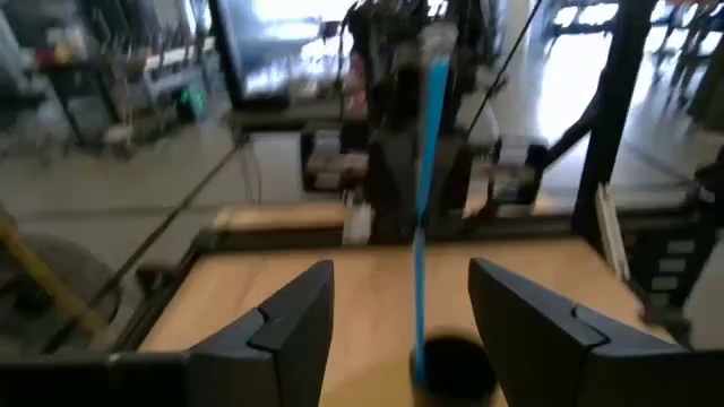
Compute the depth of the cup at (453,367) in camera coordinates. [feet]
1.1 ft, roughly.
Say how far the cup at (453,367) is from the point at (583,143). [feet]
Looks like 1.6 ft.
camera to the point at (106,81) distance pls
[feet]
That's 12.2 ft.
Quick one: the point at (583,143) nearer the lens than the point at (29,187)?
yes
